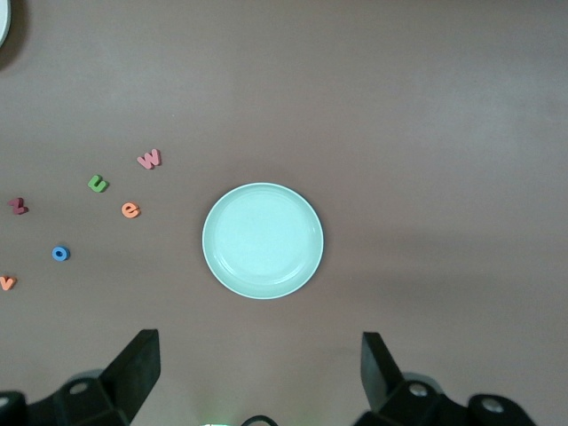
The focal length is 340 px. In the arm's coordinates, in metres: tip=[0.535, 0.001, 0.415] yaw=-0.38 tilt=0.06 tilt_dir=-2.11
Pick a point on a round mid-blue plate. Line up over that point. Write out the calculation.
Round mid-blue plate: pixel (263, 232)
Spot straight below the gripper: (279, 206)
Offset right in the picture ≈ -0.028 m
Offset up in the picture ≈ -0.046 m
Picture right, in the arm's axes = (cos(yaw), sin(yaw)) = (cos(-0.38), sin(-0.38)) = (0.929, -0.371)
Picture up, in the arm's axes = (-sin(yaw), cos(yaw)) = (0.371, 0.929)
Move = offset right * picture right + offset up * picture up = -0.028 * (0.929, -0.371) + (-0.046) * (0.371, 0.929) = (-0.043, -0.032) m
New position = tip + move = (0.535, 0.001) + (-0.043, -0.032) = (0.492, -0.031) m
Length of the move = sqrt((-0.043)^2 + (-0.032)^2) = 0.054 m
Lined up before moving (within 0.02 m)? 0.054 >= 0.02, so no
